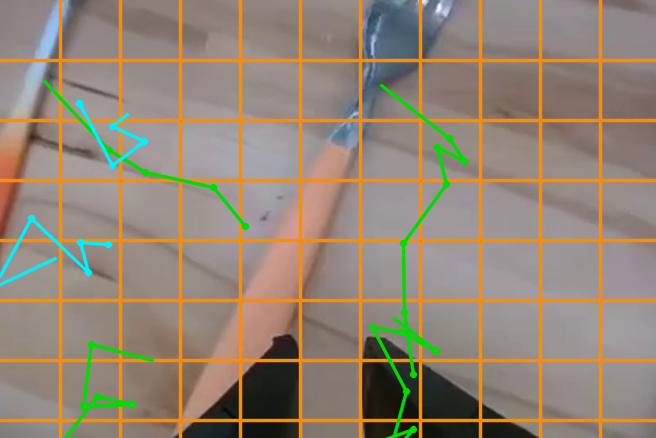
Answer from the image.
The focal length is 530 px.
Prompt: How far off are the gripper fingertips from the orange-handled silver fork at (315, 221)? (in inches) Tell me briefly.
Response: Estimated at 2.5 inches.

